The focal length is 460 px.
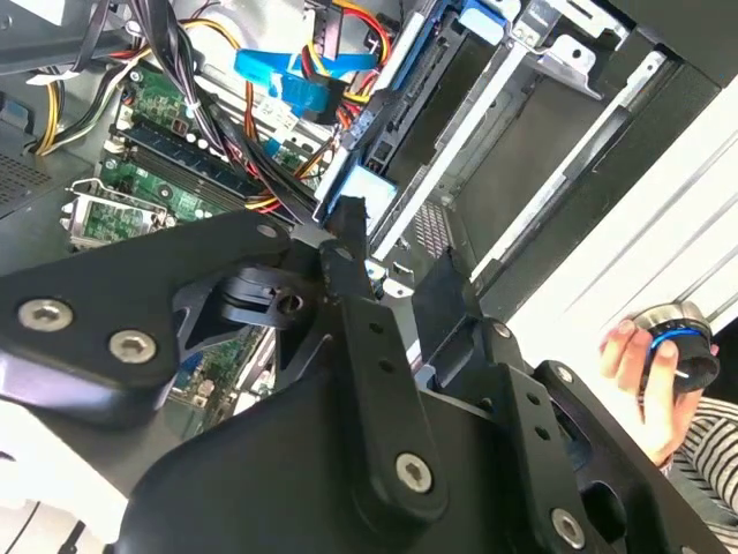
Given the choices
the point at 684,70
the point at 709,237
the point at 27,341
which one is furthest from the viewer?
the point at 709,237

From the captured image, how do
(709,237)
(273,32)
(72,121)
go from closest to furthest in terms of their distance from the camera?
(273,32) < (72,121) < (709,237)

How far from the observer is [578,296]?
0.41 metres

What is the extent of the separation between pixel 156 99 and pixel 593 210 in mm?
295

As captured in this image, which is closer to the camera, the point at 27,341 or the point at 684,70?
the point at 27,341

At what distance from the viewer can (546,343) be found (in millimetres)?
438

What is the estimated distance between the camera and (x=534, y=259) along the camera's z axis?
0.20m

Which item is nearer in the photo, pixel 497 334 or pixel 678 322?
pixel 497 334

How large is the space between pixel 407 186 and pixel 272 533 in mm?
169

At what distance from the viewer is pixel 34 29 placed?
0.21 m

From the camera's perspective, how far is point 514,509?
6.9cm

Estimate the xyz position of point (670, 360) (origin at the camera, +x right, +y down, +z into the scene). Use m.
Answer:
(0.251, 0.071, 0.374)

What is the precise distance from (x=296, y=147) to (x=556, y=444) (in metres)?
0.30

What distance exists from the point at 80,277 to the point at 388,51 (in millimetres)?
203

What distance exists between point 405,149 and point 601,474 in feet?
0.47

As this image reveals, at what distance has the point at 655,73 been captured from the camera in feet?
0.53

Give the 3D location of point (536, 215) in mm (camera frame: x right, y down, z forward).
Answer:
(72, -25, 192)

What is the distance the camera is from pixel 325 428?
0.07 metres

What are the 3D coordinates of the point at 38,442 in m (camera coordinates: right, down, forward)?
(-0.044, 0.022, 0.060)

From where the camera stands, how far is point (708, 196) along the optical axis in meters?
0.36

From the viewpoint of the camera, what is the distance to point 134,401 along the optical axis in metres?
0.06

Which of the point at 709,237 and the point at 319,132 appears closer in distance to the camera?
the point at 319,132

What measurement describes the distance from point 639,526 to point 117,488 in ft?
0.28
